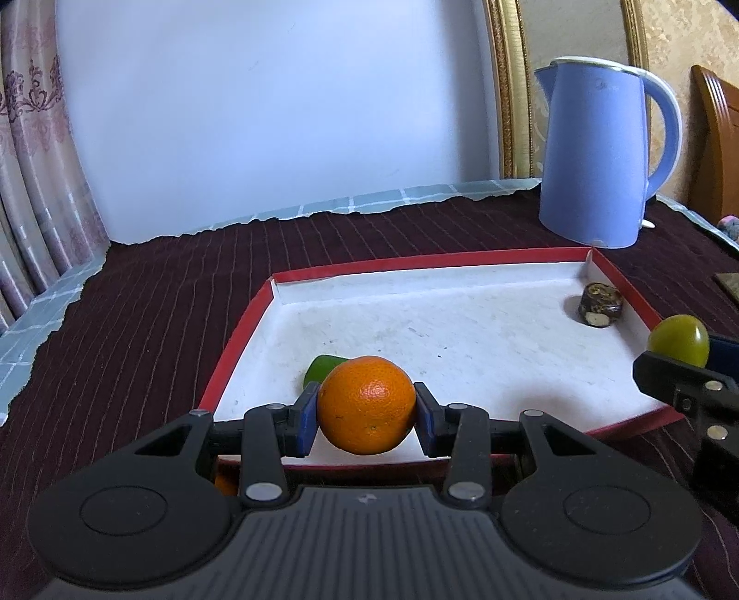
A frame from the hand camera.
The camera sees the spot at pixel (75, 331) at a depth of fourteen inches.
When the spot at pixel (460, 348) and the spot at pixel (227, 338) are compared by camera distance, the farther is the spot at pixel (227, 338).
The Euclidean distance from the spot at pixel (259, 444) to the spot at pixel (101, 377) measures thirteen inches.
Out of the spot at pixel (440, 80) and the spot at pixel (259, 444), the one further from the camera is the spot at pixel (440, 80).
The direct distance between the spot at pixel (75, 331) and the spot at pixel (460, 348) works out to twenty inches.
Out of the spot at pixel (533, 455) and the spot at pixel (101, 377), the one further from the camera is the spot at pixel (101, 377).
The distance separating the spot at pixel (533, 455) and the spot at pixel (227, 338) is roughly twelve inches.
